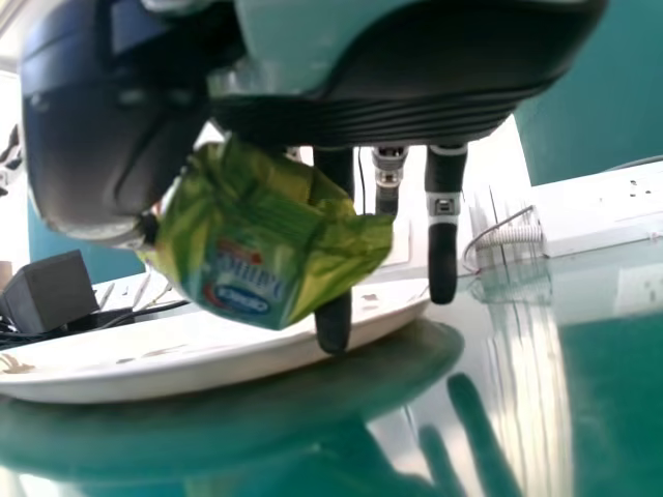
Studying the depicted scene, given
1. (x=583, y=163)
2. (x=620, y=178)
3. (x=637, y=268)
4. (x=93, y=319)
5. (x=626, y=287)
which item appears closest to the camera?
(x=626, y=287)

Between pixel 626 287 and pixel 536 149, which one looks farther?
pixel 536 149

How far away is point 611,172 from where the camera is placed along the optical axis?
1.533ft

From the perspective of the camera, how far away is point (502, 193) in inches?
22.30

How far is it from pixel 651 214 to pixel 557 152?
179 millimetres

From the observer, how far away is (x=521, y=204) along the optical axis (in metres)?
0.55

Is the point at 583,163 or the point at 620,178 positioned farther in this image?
the point at 583,163

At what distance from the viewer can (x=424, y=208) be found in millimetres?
603

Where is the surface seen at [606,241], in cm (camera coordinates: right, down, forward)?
(30.8, -0.9, 41.8)

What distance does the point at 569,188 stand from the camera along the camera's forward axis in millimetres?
490

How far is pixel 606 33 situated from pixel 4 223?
1.97 m

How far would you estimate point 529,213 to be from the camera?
530 mm

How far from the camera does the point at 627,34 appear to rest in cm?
46.2

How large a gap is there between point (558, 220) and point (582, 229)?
0.04 meters

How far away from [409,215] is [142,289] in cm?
60.1

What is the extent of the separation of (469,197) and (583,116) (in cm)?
21.8

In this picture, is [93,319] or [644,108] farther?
[93,319]

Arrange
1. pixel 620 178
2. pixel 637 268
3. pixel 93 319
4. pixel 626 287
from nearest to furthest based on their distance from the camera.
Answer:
pixel 626 287 → pixel 637 268 → pixel 620 178 → pixel 93 319

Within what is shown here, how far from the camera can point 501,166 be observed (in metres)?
0.57

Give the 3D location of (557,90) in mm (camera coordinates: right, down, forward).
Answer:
(312, -243, 521)

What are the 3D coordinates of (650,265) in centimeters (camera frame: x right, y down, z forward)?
(24.7, 1.3, 27.0)

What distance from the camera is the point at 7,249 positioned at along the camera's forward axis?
119.8cm

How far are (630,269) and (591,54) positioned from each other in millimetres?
412
